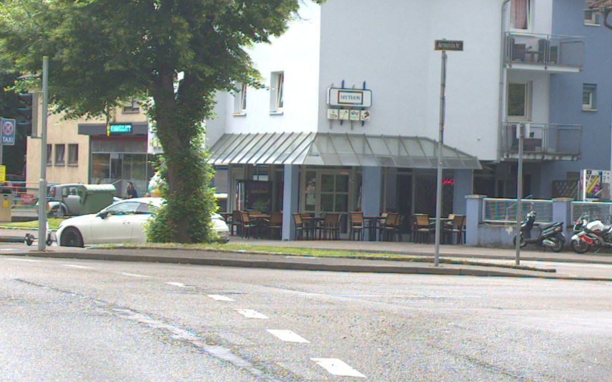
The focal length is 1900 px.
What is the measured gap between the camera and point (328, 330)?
63.9 feet

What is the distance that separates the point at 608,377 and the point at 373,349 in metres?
2.57

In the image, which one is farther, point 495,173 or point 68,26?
point 495,173

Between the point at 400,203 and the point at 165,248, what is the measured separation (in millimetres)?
23843

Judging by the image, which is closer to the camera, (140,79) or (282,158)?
(140,79)

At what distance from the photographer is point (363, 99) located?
5903 cm

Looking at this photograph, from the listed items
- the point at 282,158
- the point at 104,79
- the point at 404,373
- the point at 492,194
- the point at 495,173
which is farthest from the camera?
the point at 495,173

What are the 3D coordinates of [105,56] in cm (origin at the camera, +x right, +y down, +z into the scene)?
(-423, -280, 4007)

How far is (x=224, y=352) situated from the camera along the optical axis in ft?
54.7

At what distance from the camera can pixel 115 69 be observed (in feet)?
132

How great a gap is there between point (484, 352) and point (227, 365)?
10.8 feet

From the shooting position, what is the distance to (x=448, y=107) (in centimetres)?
6055

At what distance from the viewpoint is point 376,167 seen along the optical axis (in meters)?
63.3

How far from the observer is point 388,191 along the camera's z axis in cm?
5969

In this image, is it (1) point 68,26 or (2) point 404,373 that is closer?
(2) point 404,373

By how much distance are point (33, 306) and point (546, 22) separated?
43073 millimetres

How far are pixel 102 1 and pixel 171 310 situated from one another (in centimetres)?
1706

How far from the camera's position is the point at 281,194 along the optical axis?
216 feet

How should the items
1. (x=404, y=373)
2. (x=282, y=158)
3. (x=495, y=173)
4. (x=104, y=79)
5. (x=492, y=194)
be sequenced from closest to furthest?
1. (x=404, y=373)
2. (x=104, y=79)
3. (x=492, y=194)
4. (x=282, y=158)
5. (x=495, y=173)

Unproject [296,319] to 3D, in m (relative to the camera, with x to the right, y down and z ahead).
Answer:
(-0.11, 1.40, 20.92)

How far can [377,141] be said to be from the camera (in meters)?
59.4

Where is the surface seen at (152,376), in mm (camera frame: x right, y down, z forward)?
(-1159, 1386, 14321)

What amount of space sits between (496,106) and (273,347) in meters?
44.3
